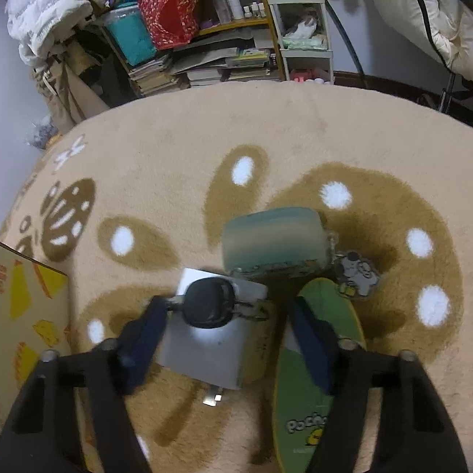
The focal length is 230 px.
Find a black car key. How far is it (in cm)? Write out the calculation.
Position in the image: (209, 304)
Endpoints: (204, 277), (210, 328)
Apparent span = sqrt((210 - 204)**2 + (328 - 277)**2) = 51 px
Physical span ~ 2.7 cm
Depth = focal length * physical span / apparent span = 230 * 2.7 / 51 = 12.2 cm
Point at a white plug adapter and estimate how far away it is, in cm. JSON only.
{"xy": [207, 353], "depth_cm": 10.9}
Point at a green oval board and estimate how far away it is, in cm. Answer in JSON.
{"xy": [316, 400], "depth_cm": 9.6}
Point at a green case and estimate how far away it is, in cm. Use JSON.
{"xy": [273, 238], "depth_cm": 9.7}
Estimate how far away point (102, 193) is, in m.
0.218
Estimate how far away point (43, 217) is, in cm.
24.2
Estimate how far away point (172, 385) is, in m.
0.126
